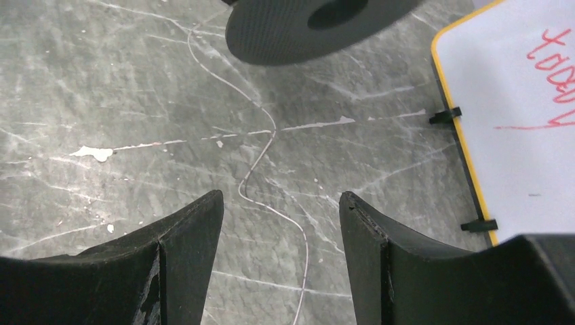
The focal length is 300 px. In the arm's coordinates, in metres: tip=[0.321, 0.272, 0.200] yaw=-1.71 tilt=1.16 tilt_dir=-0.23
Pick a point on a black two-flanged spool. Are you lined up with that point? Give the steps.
Black two-flanged spool: pixel (282, 32)
Spot straight below the gripper: (251, 223)
Offset right in the picture ≈ 0.008 m
Offset up in the picture ≈ 0.140 m
Picture right, in the arm's axes = (cos(yaw), sin(yaw)) = (cos(-1.71), sin(-1.71)) = (-0.139, -0.990)
Picture up, in the arm's axes = (-sin(yaw), cos(yaw)) = (0.990, -0.139)
Move = offset right · picture right + offset up · picture up = 0.008 · (-0.139, -0.990) + 0.140 · (0.990, -0.139) = (0.137, -0.027) m
Goal = tip + move = (0.321, 0.272) + (0.137, -0.027) = (0.458, 0.245) m
Length of the move = √(0.137² + (-0.027)²) = 0.140 m
Lined up (within 0.02 m)? 0.140 ≥ 0.02, so no
